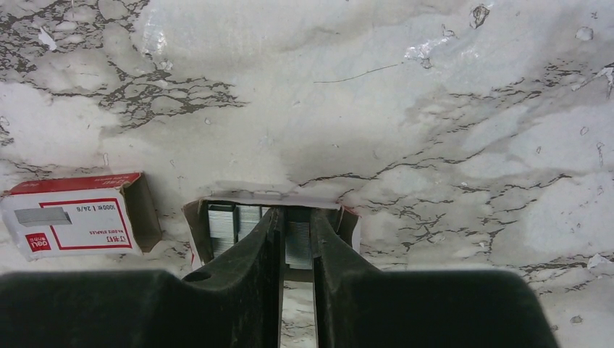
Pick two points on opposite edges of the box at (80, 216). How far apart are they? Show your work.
True span: about 3.9 cm
Edge pixels: (77, 178), (83, 254)
Span in pixels = sqrt((83 - 77)^2 + (254 - 178)^2) = 76 px
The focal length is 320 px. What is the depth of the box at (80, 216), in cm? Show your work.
Depth = focal length * true span / span in pixels = 320 * 3.9 / 76 = 16.4 cm
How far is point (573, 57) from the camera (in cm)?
12.5
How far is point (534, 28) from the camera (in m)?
0.122
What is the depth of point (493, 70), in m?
0.129
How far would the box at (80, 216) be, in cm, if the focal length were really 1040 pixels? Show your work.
Depth = focal length * true span / span in pixels = 1040 * 3.9 / 76 = 53.4 cm
